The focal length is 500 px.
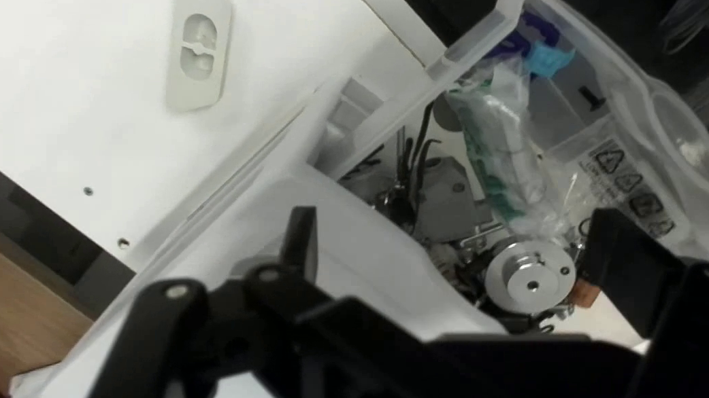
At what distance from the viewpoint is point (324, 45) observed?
0.327 metres

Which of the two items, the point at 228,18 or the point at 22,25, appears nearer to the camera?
the point at 228,18

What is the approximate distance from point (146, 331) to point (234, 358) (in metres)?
0.027

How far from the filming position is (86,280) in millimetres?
1092

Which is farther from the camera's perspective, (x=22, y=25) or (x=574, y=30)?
(x=22, y=25)

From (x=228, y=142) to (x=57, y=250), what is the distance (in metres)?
0.913

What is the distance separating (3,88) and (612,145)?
403 mm

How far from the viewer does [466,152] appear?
0.739ft

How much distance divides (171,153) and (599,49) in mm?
304

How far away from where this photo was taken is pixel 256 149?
0.366 m

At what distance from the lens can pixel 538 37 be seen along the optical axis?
7.73 inches

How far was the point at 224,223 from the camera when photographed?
0.195 m

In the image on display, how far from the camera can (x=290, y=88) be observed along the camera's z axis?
343 mm

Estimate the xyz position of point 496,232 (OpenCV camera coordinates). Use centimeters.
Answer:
(6.9, 1.6, 24.2)

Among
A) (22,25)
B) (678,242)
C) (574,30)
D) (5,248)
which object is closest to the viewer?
(574,30)

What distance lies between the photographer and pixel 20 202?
1032 millimetres

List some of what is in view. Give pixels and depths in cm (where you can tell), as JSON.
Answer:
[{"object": "pulled-out drawer", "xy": [648, 112], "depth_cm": 17.3}, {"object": "silver pulley-like disc", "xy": [531, 276], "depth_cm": 23.8}, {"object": "clear plastic bag", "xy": [508, 146]}]

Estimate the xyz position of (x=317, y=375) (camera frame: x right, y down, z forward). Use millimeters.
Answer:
(-7, 34, 97)
